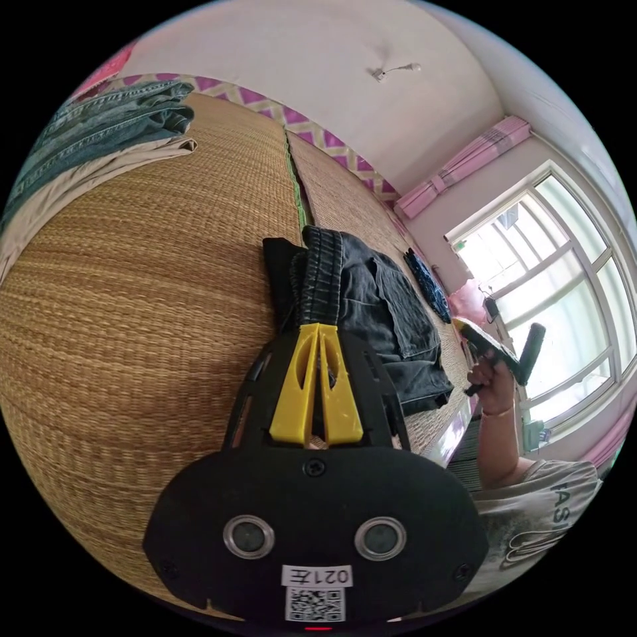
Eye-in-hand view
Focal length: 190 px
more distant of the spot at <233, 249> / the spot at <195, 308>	The spot at <233, 249>
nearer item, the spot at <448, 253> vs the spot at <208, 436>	The spot at <208, 436>
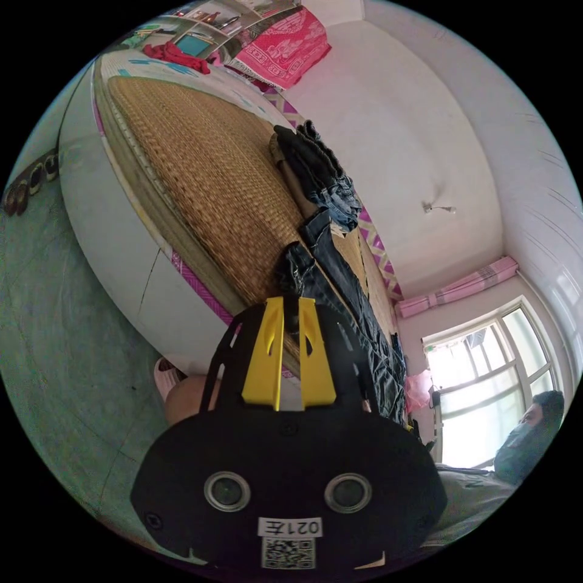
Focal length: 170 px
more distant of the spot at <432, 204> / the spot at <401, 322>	The spot at <401, 322>
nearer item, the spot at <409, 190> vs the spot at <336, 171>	The spot at <336, 171>
